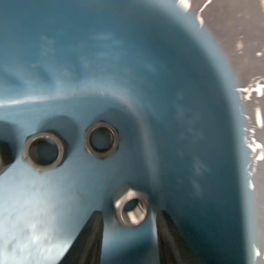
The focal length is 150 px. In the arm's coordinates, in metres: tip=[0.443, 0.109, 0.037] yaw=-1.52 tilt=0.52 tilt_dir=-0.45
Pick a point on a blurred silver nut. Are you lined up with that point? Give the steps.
Blurred silver nut: pixel (131, 208)
Where the gripper would land: (128, 211)
Offset right in the picture ≈ 0.003 m
Offset up in the picture ≈ 0.000 m
Picture right, in the arm's axes = (cos(yaw), sin(yaw)) = (cos(-1.52), sin(-1.52)) = (0.051, -0.999)
Picture up, in the arm's axes = (-sin(yaw), cos(yaw)) = (0.999, 0.051)
Move = offset right * picture right + offset up * picture up = 0.003 * (0.051, -0.999) + 0.000 * (0.999, 0.051) = (0.000, -0.003) m
Target = tip + move = (0.443, 0.109) + (0.000, -0.003) = (0.443, 0.106) m
Length of the move = sqrt(0.000^2 + (-0.003)^2) = 0.003 m
Lined up (within 0.02 m)? 0.003 < 0.02, so yes
